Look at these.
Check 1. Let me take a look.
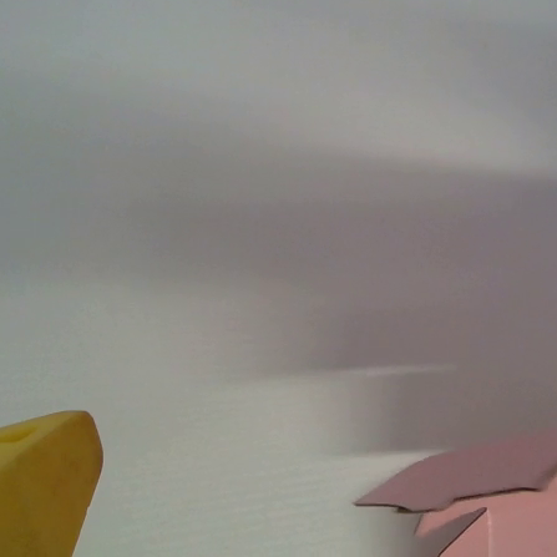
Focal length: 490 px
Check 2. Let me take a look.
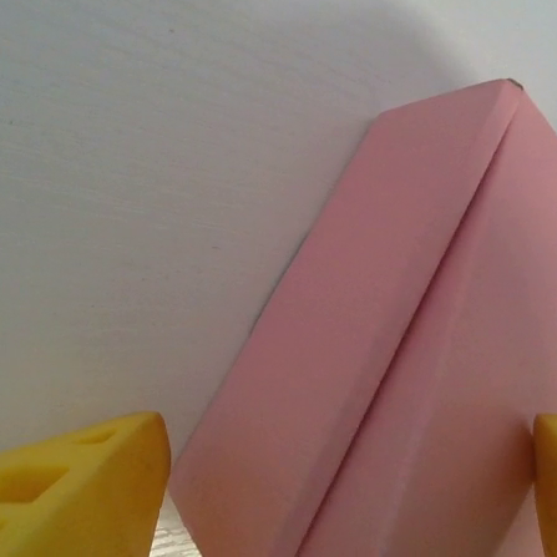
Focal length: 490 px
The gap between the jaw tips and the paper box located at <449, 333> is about 28 millimetres.
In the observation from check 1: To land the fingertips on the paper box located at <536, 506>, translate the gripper 103 millimetres right, 171 millimetres down and 115 millimetres forward.
